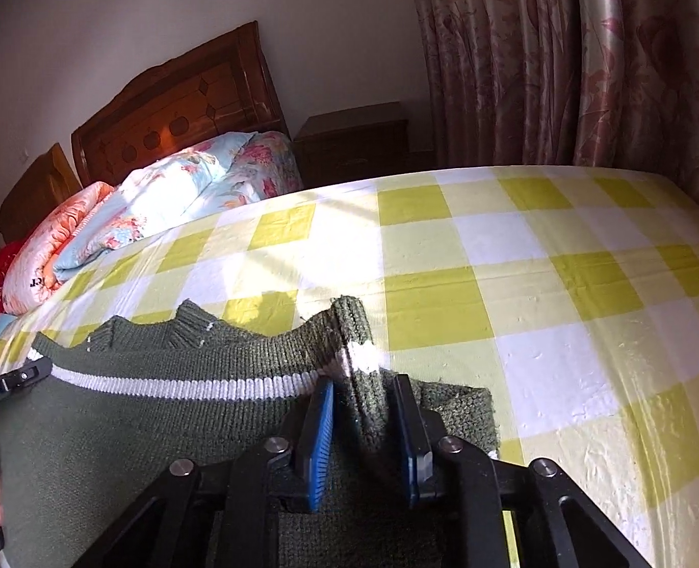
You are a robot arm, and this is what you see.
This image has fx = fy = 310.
Query: What's the spatial distance between point column 422, row 541 and point column 113, row 193, in centimetres? Round it.
Result: Roughly 143 centimetres.
Query: Could you estimate how far point column 499, row 297 is from the camera, in centimetres? Round it.
Result: Roughly 17 centimetres from the viewpoint.
Query: depth of point column 422, row 541
Report lengths in centimetres. Round it.
Result: About 8 centimetres.
